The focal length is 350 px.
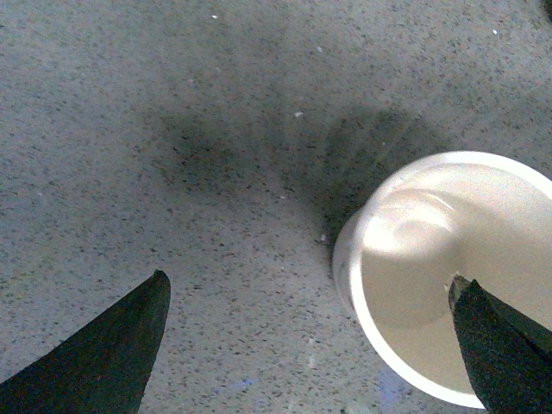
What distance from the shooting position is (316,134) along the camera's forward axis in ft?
0.730

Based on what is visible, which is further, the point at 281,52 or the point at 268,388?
the point at 281,52

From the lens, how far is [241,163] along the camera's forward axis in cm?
22.0

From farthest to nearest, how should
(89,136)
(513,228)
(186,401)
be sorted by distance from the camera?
(89,136)
(186,401)
(513,228)

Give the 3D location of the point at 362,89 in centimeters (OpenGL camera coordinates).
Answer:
(5.8, 8.2, -22.8)

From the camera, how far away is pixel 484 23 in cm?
23.9

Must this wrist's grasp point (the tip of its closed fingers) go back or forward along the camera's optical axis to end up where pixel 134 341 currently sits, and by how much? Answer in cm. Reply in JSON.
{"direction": "back", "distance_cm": 2.2}

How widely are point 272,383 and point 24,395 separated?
16.3 cm

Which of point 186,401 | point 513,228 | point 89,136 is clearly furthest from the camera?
point 89,136

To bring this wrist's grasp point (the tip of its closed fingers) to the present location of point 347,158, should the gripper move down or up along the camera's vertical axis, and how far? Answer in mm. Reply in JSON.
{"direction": "up", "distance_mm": 56}

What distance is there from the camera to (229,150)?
8.72 inches

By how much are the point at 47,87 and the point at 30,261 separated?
0.386 feet

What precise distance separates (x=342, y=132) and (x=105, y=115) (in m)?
0.157

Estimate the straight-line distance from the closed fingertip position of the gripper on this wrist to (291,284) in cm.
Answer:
10.8

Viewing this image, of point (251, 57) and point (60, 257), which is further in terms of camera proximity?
point (251, 57)

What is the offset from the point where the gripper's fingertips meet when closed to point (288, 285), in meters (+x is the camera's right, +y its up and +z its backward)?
(-0.001, -0.023, -0.106)

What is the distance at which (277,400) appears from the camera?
19.8cm

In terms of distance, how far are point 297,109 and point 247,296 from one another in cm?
12.3

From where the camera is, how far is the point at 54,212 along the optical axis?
21.4 cm

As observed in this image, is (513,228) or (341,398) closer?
(513,228)

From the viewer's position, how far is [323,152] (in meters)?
0.221

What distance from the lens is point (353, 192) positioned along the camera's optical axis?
216 millimetres

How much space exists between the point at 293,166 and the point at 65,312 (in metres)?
0.164

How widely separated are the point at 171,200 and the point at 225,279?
0.060m

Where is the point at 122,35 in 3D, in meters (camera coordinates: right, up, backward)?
(-0.108, 0.124, -0.240)

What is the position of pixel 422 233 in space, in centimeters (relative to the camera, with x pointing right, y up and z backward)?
(9.2, -1.3, -21.5)

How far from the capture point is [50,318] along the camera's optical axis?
0.662 feet
